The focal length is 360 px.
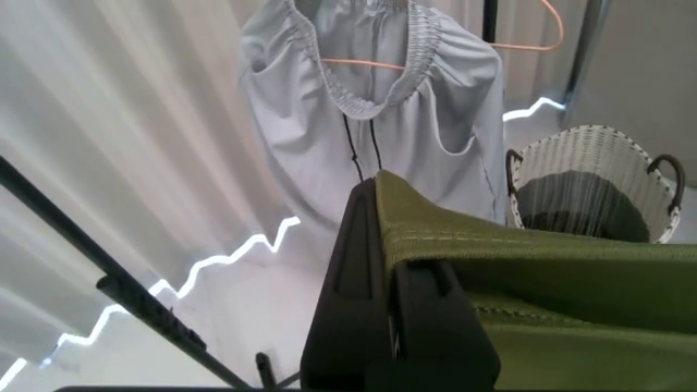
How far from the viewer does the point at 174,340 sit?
25.32 inches

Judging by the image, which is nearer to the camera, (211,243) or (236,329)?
(236,329)

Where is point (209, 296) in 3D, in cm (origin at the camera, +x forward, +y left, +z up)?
(138.5, 53.8, -39.4)

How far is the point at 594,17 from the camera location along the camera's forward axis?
4.556 feet

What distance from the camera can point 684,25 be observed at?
111.4 centimetres

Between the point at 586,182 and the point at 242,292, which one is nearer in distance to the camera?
the point at 586,182

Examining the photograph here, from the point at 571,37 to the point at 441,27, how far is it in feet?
5.34

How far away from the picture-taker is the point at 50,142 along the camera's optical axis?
98.5 cm

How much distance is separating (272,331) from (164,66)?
91.3 cm

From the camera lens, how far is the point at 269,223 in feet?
4.89

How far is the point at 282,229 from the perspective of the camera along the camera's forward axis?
5.054ft

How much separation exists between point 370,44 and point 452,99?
12.6 cm

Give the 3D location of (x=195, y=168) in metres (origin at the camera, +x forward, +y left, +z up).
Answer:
(1.229, 0.526, 0.101)

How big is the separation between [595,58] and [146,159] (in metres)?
1.72

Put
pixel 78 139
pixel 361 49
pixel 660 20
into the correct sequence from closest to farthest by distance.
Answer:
pixel 361 49 → pixel 78 139 → pixel 660 20

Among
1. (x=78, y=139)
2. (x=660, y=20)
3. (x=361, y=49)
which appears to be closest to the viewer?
(x=361, y=49)

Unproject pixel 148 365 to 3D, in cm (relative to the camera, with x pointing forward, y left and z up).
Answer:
(122.9, 69.6, -59.5)

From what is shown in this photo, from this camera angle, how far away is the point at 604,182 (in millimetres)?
1003

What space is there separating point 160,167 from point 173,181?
0.234 feet

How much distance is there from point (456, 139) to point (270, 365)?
98.7 centimetres

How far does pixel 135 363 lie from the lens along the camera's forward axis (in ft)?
4.09

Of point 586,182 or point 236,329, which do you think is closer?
point 586,182

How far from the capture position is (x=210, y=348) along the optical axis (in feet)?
4.03
